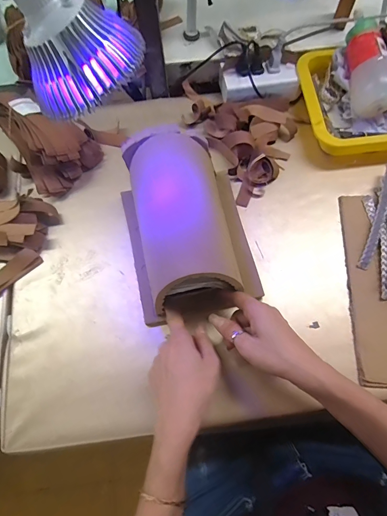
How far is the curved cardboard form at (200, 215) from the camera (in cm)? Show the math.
Edge pixels: (152, 128), (204, 308)
Real size ≈ 23.5 cm
Apparent size = sqrt((204 - 152)^2 + (308 - 128)^2) = 187 px
Focal length ≈ 320 px
Depth = focal length * real size / apparent size = 320 * 23.5 / 187 = 40.2 cm
